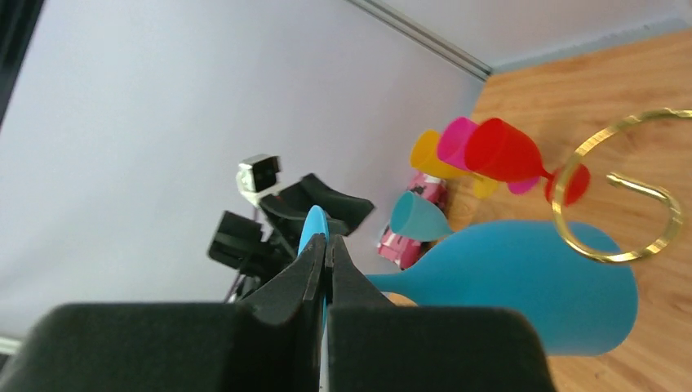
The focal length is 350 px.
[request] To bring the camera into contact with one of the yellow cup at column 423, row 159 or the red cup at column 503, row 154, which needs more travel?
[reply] The yellow cup
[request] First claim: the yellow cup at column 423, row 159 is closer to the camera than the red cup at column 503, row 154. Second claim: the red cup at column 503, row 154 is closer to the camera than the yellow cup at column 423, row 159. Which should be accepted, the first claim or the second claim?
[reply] The second claim
